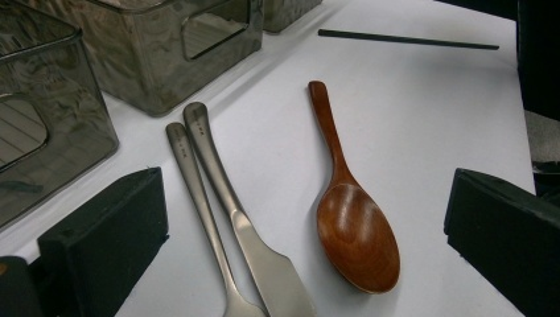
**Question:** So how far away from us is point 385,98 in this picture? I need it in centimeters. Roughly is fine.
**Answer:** 27 cm.

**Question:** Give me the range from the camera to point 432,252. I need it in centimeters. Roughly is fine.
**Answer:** 16 cm.

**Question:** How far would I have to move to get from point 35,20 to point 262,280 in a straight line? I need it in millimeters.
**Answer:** 182 mm.

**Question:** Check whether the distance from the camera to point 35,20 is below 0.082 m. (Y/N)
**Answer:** N.

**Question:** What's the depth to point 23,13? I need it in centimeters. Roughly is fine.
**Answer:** 15 cm.

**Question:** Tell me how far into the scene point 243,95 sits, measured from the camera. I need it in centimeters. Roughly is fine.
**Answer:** 24 cm.

